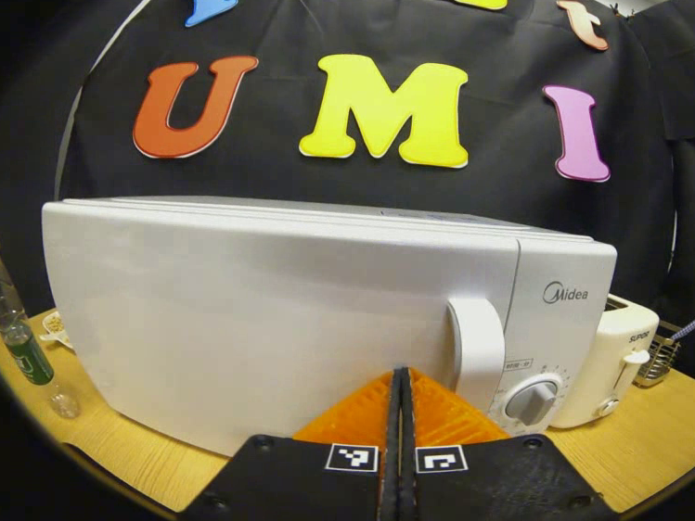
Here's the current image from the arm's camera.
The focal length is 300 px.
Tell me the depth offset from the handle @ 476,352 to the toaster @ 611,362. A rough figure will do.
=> 6 centimeters
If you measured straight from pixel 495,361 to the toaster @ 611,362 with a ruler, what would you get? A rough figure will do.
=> 18 centimeters
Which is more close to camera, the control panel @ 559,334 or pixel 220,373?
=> the control panel @ 559,334
